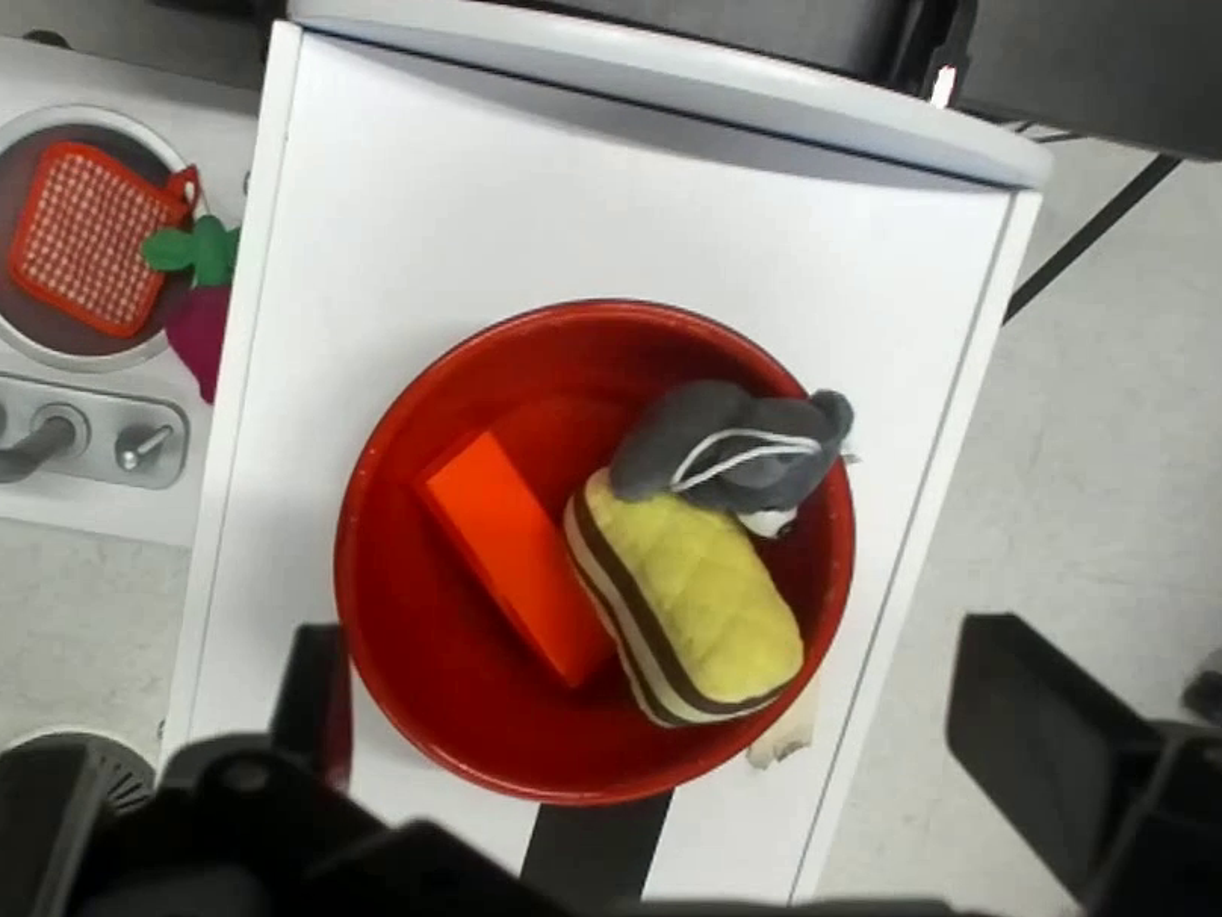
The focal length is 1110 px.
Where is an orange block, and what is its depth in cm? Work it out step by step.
Position in the image: (511, 554)
Opposite edges: (451, 456), (597, 665)
Span in pixels = √((597 − 451)² + (665 − 456)²) = 255 px
Physical span ≈ 9.1 cm
Distance = focal length × physical span / span in pixels = 1110 × 9.1 / 255 = 39.6 cm
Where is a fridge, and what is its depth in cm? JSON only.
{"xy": [398, 198], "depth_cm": 35.7}
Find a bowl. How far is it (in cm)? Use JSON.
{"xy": [459, 668], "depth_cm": 38.9}
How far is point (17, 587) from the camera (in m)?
1.252
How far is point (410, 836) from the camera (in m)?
0.099
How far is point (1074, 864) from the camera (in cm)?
13.1
